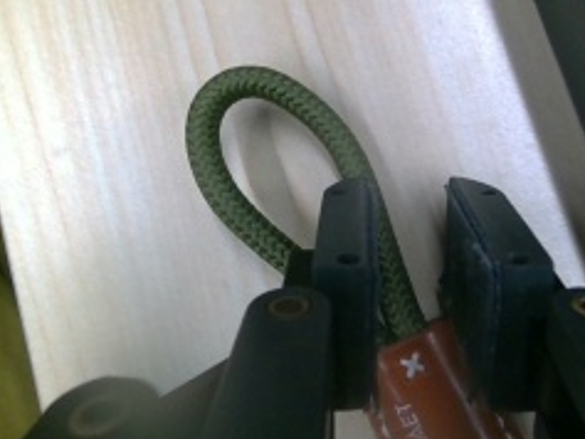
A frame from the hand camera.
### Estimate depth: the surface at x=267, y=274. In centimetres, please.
Somewhere near 12.1 cm.

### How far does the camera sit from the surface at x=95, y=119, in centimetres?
The depth is 13.3 cm.

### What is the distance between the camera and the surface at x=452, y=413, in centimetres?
8.4 cm, roughly.

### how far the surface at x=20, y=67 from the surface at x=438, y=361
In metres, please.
Straight line: 0.120 m.

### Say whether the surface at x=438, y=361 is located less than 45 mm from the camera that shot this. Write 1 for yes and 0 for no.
0

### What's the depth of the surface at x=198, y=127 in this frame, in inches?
Roughly 4.0 in.

